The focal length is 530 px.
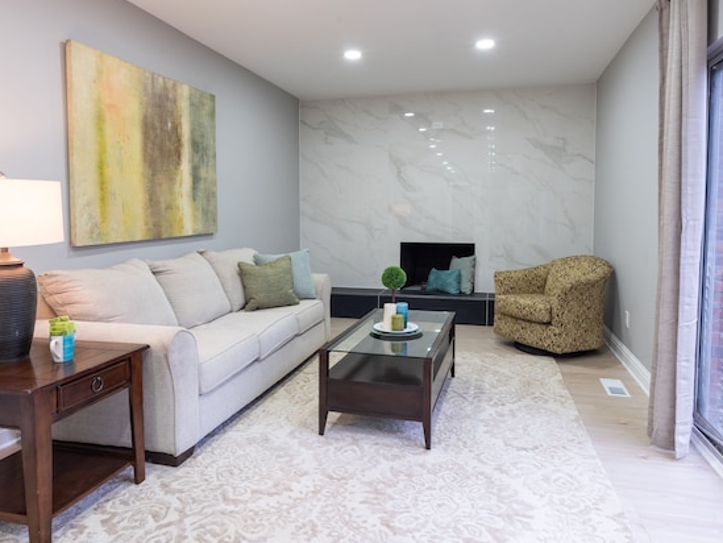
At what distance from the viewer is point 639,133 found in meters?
3.76

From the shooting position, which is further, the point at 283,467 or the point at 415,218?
the point at 415,218

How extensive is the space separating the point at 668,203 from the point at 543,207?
3.27 metres

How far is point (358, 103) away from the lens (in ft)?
20.2

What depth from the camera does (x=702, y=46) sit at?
238 cm

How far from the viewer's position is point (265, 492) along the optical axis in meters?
2.26

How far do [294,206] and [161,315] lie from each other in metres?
3.35

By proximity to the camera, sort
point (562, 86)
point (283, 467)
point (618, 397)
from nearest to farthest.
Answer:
point (283, 467) < point (618, 397) < point (562, 86)

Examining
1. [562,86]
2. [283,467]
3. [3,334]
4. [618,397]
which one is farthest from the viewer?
[562,86]

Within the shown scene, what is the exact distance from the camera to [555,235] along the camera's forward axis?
5.73 metres

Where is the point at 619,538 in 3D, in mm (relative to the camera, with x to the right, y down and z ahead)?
(929, 959, 1895)

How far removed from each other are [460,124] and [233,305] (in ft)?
11.0

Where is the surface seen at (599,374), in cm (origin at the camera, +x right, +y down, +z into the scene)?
(173, 75, 383)

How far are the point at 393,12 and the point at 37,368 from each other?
297cm

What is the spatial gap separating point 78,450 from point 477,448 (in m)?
1.86

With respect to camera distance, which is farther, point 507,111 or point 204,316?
point 507,111

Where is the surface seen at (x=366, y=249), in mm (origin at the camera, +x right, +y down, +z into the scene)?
(64, -256, 6311)

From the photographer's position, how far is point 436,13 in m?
3.59

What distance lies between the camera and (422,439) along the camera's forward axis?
2.76 m

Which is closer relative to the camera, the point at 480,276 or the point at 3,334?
the point at 3,334

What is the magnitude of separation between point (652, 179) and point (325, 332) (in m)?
2.68

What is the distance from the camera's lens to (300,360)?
12.9ft

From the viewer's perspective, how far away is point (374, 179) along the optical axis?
20.4ft
